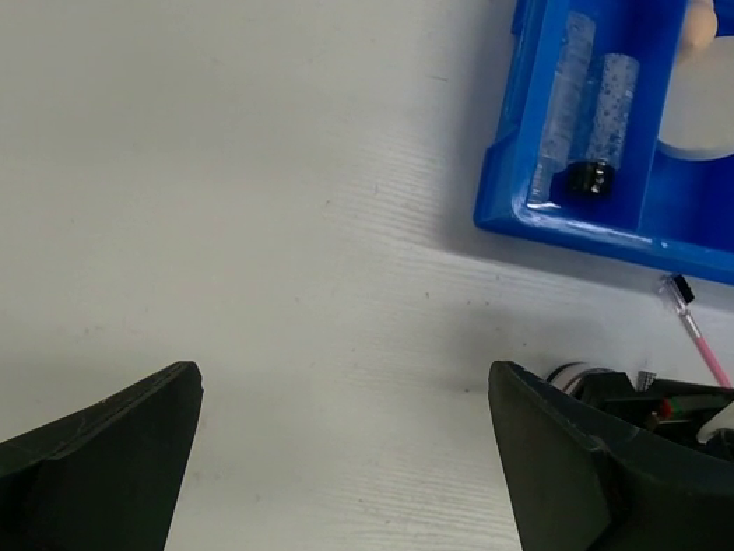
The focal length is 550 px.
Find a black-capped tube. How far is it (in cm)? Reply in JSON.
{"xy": [603, 123], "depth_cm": 34.8}
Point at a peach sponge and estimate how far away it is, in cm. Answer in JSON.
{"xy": [702, 17], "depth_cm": 33.5}
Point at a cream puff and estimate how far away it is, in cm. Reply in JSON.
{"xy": [729, 98], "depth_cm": 34.2}
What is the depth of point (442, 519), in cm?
39.2
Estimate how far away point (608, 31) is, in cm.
37.7
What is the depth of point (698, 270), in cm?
37.4
